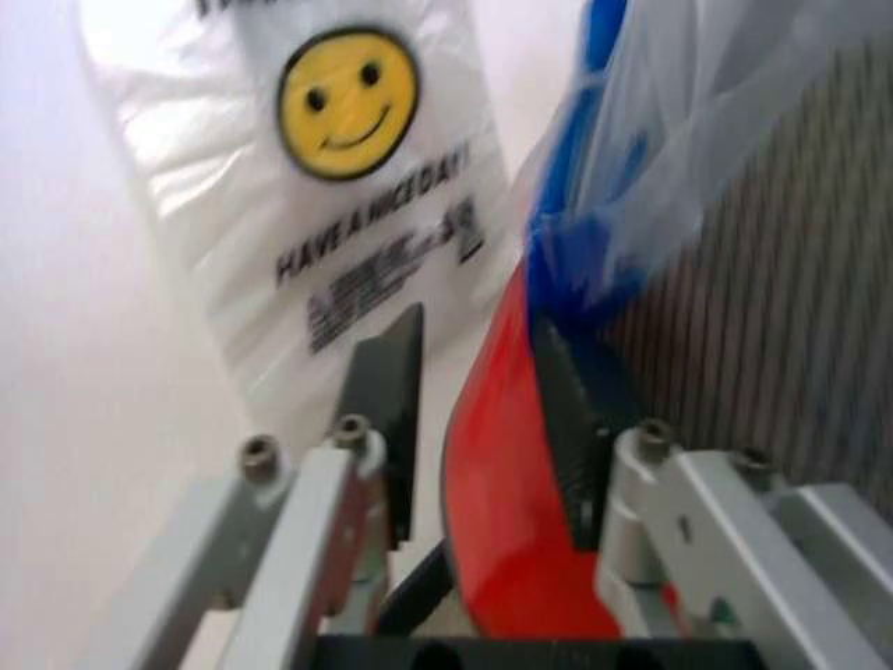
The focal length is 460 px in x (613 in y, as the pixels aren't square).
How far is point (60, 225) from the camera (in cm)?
29.8
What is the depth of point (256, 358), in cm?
35.5
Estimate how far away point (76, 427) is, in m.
0.32
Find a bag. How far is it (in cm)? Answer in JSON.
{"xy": [311, 143], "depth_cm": 35.0}
